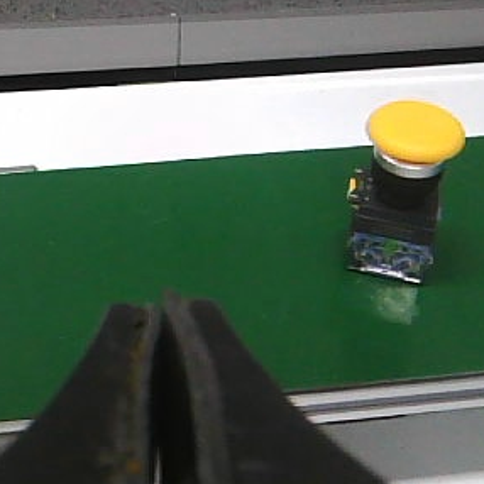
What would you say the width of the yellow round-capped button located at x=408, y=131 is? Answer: Roughly 1.5 inches.
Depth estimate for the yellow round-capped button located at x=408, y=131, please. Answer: Around 13.5 inches.
